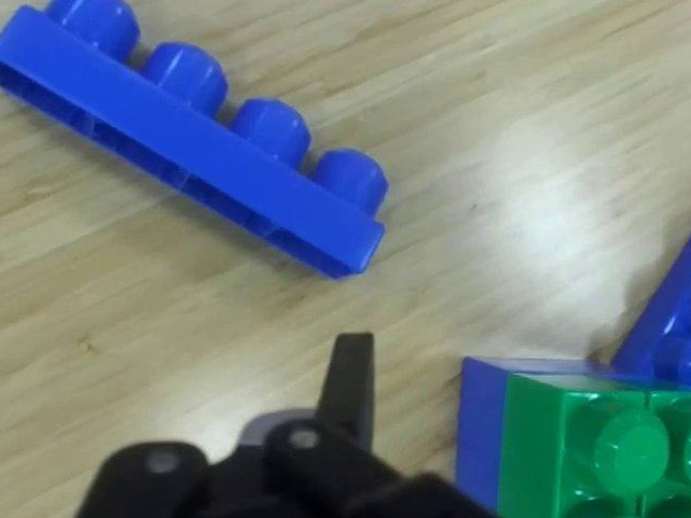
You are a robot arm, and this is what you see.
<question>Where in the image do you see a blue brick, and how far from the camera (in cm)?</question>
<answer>(677, 306), 31.6 centimeters</answer>
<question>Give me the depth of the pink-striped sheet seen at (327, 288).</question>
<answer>No pink-striped sheet in this image.</answer>
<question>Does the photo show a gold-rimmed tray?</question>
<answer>No.</answer>
